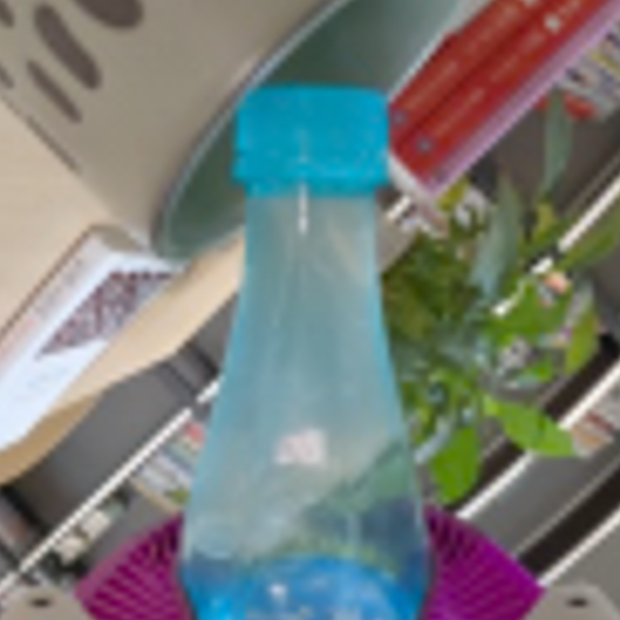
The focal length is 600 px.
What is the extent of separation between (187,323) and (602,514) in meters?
1.66

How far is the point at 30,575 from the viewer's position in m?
1.96

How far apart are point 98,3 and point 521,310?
471 mm

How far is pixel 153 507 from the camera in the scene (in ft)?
7.10

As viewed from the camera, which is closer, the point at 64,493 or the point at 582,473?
the point at 582,473

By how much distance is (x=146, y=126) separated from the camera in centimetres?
8.3

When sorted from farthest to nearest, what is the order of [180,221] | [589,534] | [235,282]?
[589,534] > [235,282] > [180,221]

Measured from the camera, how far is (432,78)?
28.1 cm

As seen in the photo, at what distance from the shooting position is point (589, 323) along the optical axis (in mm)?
639

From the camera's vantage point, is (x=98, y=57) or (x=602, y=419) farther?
(x=602, y=419)

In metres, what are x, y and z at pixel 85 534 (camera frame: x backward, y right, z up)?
(-1.972, -0.819, -0.838)

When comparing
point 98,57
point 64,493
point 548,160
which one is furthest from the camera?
point 64,493

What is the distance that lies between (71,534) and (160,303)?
1.75 metres

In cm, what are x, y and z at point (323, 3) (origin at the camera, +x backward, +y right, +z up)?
(-7.2, 0.2, 4.1)

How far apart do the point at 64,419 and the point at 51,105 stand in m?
0.90

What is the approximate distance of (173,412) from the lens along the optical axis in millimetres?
2146

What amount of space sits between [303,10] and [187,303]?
674mm

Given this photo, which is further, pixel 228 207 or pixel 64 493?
pixel 64 493

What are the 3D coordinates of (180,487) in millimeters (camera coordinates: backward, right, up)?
(-1946, -439, -610)

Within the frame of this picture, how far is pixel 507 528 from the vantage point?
203.7 cm

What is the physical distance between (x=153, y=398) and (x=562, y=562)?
62.23 inches

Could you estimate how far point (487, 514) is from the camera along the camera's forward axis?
6.678ft

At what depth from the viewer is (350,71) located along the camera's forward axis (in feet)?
0.49
